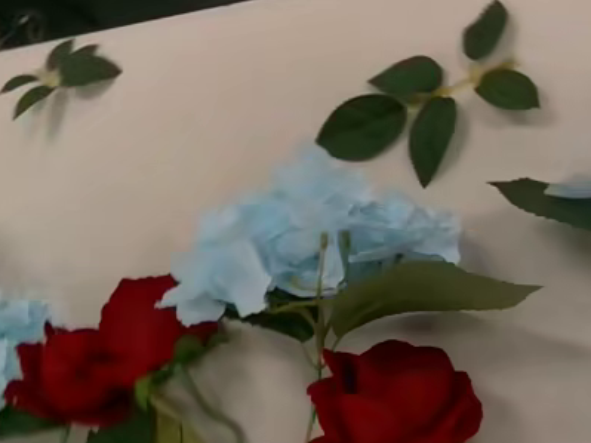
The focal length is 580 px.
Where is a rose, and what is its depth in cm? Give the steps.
Pixel: (397, 425)
Edge pixels: (319, 424), (480, 424)
Apparent size = 480 - 319 = 161 px
Real size ≈ 8.1 cm
Depth = focal length · real size / apparent size = 580 · 8.1 / 161 = 29.2 cm
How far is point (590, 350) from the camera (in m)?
0.30
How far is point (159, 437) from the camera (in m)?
0.42
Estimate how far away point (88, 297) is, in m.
0.51
